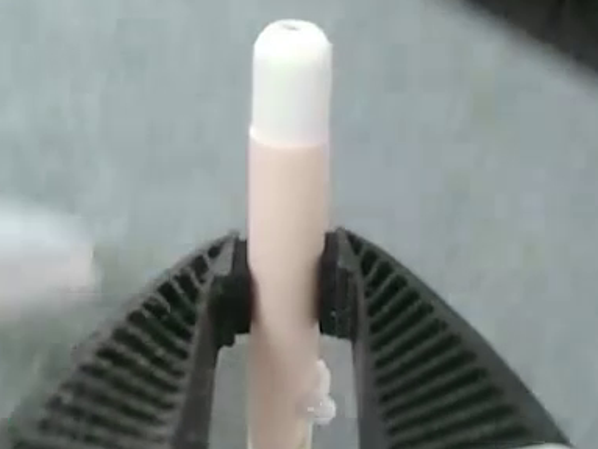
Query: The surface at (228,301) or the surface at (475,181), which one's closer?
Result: surface at (228,301)
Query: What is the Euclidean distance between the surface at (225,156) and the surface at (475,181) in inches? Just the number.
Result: 5.8
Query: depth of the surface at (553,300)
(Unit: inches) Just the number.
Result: 15.2
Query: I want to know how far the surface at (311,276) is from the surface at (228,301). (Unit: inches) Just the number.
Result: 0.7
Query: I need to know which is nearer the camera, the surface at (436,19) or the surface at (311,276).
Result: surface at (311,276)
